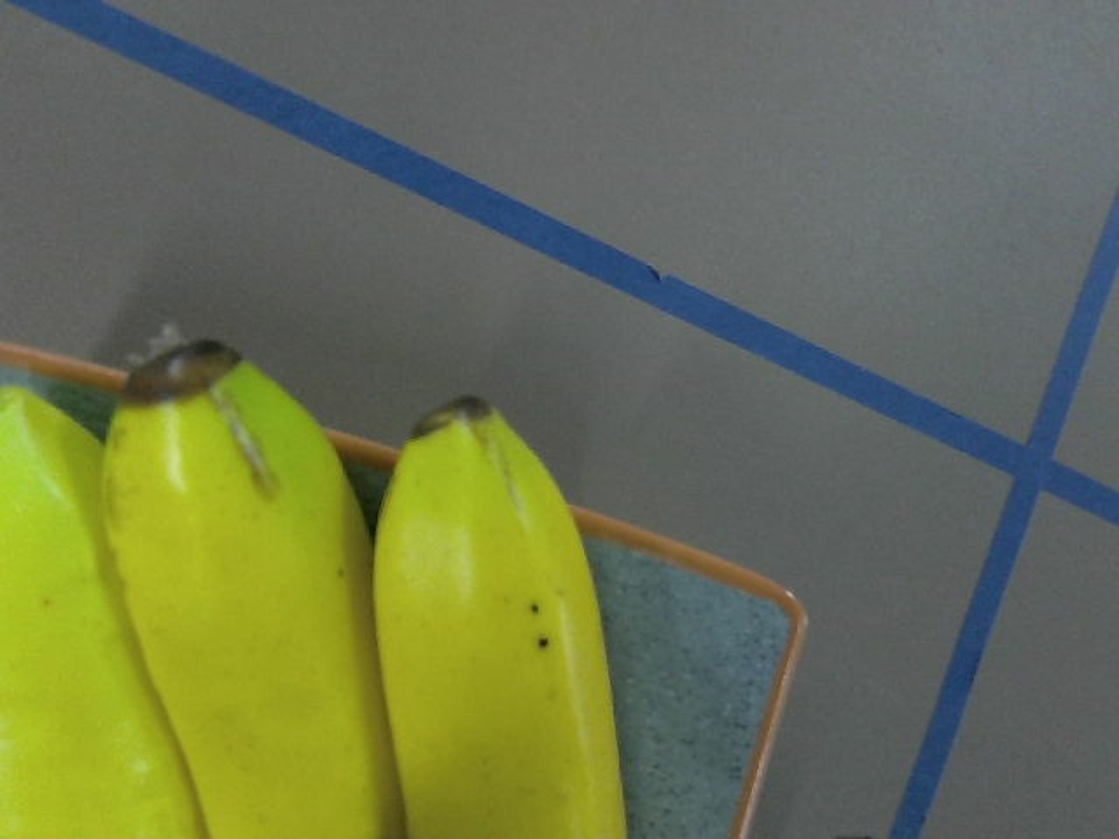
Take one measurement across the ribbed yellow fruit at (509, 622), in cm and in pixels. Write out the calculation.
Physical span ≈ 3.7 cm
Opposite edges: (379, 642), (597, 609)
Span in pixels = √((597 - 379)² + (642 - 609)²) = 220 px
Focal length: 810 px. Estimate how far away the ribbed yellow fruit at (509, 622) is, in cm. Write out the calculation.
Distance = focal length × physical span / span in pixels = 810 × 3.7 / 220 = 13.6 cm
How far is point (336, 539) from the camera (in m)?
0.131
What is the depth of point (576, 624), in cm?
13.5
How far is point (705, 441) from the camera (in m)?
0.230
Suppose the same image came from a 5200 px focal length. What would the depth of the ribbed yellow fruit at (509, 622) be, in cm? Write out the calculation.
Distance = focal length × physical span / span in pixels = 5200 × 3.7 / 220 = 87.5 cm
